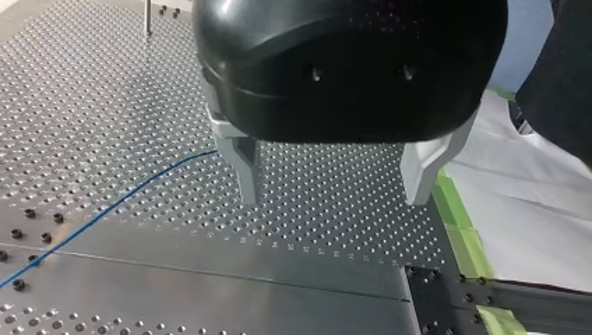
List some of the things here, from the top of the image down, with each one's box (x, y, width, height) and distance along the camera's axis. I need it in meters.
1. green tape: [433, 170, 60, 108], 0.620 m
2. black screw: [11, 229, 13, 11], 0.451 m
3. black screw: [13, 279, 12, 13], 0.410 m

